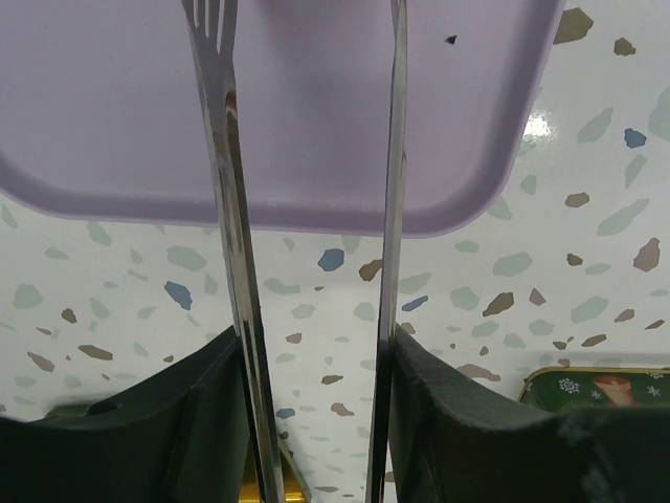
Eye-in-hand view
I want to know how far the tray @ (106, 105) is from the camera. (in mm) 161
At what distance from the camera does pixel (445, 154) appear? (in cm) 16.8
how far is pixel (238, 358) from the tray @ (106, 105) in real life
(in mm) 122
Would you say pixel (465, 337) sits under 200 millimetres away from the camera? no
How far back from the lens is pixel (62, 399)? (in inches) 11.5
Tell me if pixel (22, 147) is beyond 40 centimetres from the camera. no
